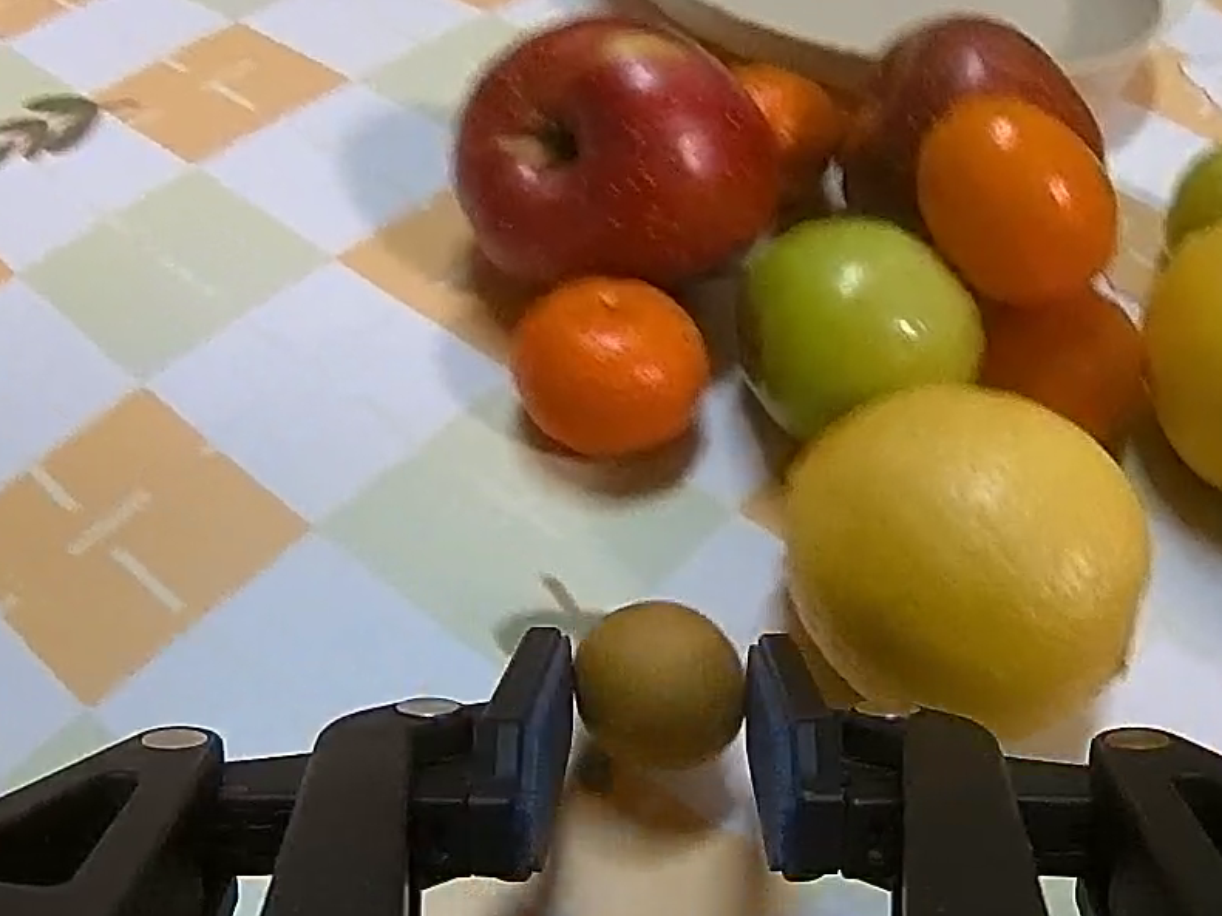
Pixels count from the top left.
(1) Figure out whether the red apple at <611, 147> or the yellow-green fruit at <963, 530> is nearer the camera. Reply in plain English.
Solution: The closer one is the yellow-green fruit.
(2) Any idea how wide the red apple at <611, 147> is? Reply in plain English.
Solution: About 67mm.
